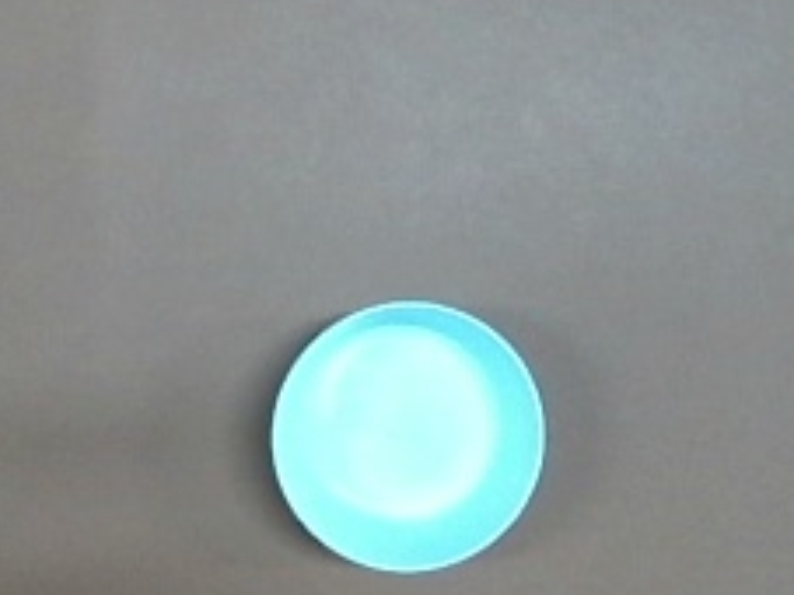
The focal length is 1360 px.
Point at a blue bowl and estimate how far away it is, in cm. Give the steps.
Pixel: (407, 425)
Opposite edges: (409, 302), (409, 572)
Apparent size = 572 - 302 = 270 px
True size ≈ 12.3 cm
Depth = focal length × true size / apparent size = 1360 × 12.3 / 270 = 62.0 cm
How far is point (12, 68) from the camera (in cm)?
62.5
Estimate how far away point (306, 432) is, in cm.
62.8
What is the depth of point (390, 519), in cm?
63.3
